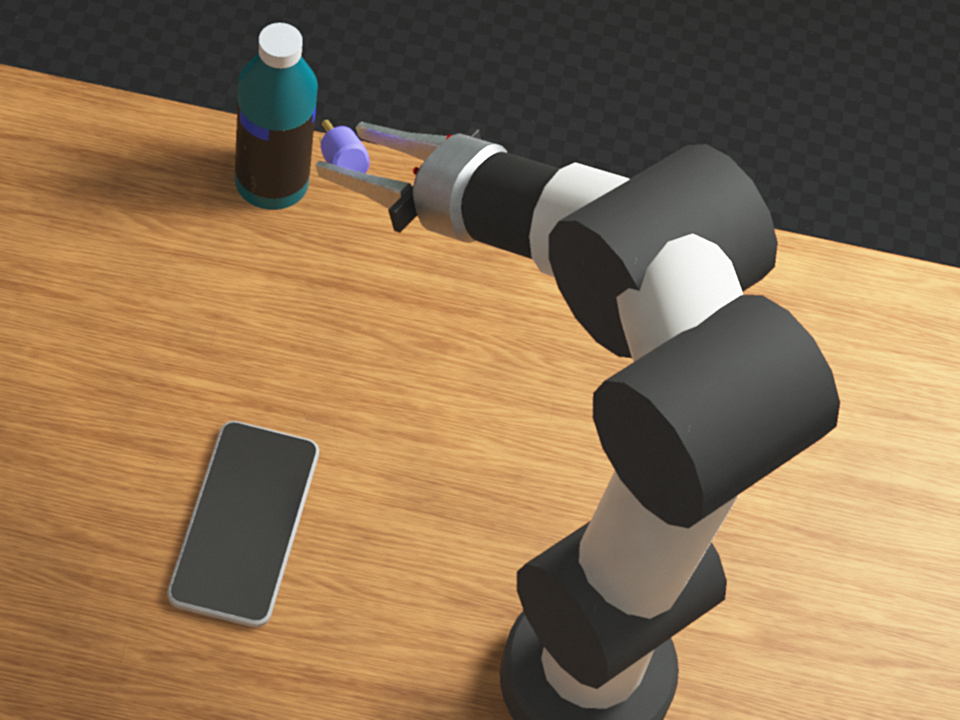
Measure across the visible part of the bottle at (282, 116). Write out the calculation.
Physical span ~ 5.5 cm
Edge pixels: (237, 114), (314, 118)
Apparent span = sqrt((314 - 237)**2 + (118 - 114)**2) = 77 px
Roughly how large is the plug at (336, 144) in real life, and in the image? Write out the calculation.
Physical span ~ 3.3 cm
Edge pixels: (319, 139), (367, 153)
Apparent span = sqrt((367 - 319)**2 + (153 - 139)**2) = 50 px
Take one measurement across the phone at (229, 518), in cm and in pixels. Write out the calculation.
Physical span ~ 7.2 cm
Edge pixels: (194, 508), (293, 538)
Apparent span = sqrt((293 - 194)**2 + (538 - 508)**2) = 103 px
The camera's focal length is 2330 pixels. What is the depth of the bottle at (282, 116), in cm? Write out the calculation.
Depth = focal length * physical span / apparent span = 2330 * 5.5 / 77 = 166.4 cm
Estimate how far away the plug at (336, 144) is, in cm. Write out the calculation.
Depth = focal length * physical span / apparent span = 2330 * 3.3 / 50 = 153.8 cm
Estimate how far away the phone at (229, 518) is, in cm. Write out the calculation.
Depth = focal length * physical span / apparent span = 2330 * 7.2 / 103 = 162.9 cm
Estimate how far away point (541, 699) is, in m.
1.542
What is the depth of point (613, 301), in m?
1.319
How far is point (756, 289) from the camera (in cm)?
177.5
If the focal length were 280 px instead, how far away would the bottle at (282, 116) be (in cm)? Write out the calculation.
Depth = focal length * physical span / apparent span = 280 * 5.5 / 77 = 20.0 cm
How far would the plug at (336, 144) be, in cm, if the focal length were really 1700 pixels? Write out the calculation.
Depth = focal length * physical span / apparent span = 1700 * 3.3 / 50 = 112.2 cm
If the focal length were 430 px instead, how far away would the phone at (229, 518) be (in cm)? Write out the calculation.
Depth = focal length * physical span / apparent span = 430 * 7.2 / 103 = 30.1 cm
